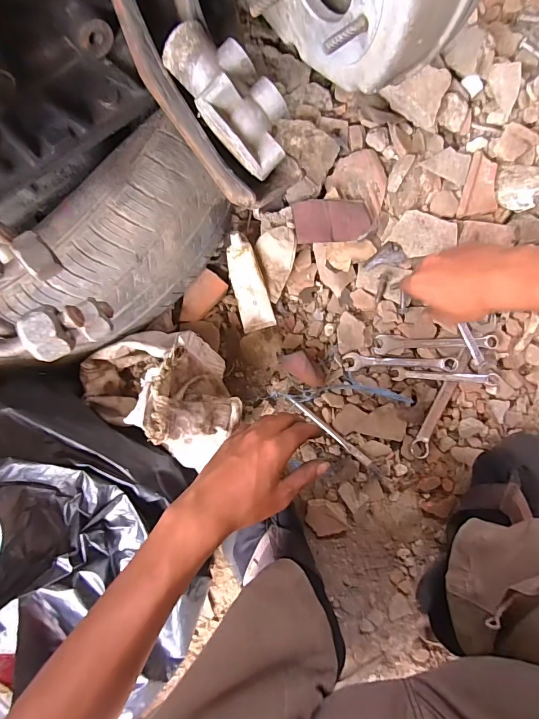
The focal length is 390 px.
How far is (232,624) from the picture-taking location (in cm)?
32.0

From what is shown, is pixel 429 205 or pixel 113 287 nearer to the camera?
pixel 113 287

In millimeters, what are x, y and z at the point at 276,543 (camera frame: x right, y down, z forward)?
(9, 226, 479)

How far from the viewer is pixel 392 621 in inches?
20.57

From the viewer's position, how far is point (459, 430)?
51.6cm

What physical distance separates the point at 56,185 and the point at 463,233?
0.498 meters

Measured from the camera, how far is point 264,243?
51.4 centimetres

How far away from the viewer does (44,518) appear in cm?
39.2

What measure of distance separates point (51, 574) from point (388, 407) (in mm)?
421

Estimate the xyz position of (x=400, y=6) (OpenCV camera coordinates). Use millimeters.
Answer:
(73, -197, 217)

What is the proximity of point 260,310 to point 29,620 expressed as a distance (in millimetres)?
416

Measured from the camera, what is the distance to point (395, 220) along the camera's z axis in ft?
1.730

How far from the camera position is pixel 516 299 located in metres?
0.321

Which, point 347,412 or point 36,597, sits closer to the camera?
point 36,597

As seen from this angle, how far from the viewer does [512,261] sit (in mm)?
325

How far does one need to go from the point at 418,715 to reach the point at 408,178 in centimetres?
59.3

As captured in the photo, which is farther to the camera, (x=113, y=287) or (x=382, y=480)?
(x=382, y=480)

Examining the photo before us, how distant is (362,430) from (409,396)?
3.01 inches

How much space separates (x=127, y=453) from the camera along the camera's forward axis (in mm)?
423

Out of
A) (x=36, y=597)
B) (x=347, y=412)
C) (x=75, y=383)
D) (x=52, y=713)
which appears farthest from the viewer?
(x=347, y=412)

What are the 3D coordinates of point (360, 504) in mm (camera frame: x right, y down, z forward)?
(122, 194, 521)

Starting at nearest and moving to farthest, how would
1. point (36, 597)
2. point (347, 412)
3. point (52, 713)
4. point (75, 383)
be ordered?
point (52, 713) < point (36, 597) < point (75, 383) < point (347, 412)

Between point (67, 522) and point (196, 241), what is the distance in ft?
1.085
